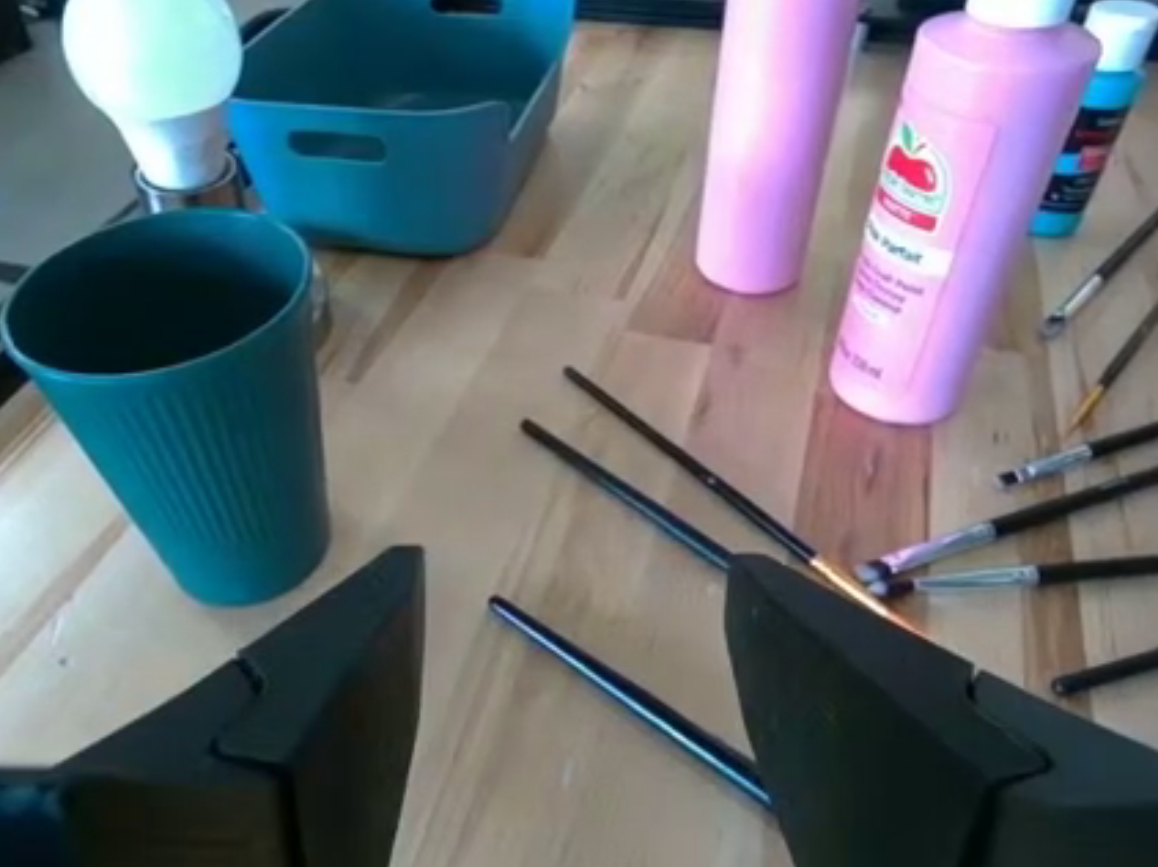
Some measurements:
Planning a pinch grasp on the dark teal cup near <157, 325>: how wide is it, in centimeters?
roughly 7.0 centimeters
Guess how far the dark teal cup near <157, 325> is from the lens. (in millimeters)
roughly 276 millimeters
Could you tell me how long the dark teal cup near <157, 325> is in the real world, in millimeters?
roughly 114 millimeters
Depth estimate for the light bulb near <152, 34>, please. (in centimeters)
roughly 29.0 centimeters
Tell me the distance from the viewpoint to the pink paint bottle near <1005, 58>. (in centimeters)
roughly 24.4 centimeters
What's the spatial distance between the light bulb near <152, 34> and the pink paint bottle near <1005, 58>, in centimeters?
roughly 26.0 centimeters
